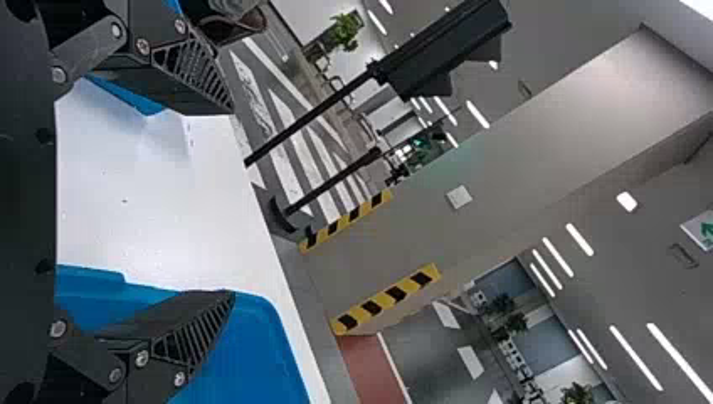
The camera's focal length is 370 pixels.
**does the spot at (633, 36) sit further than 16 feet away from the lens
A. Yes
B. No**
B

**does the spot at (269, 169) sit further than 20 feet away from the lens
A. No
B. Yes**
A

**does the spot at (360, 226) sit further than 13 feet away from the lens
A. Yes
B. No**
B

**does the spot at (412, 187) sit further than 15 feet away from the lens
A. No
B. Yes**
A

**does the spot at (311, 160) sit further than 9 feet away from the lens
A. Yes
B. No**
A

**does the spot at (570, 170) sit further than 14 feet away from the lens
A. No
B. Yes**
A

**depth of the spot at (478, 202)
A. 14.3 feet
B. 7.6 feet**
B

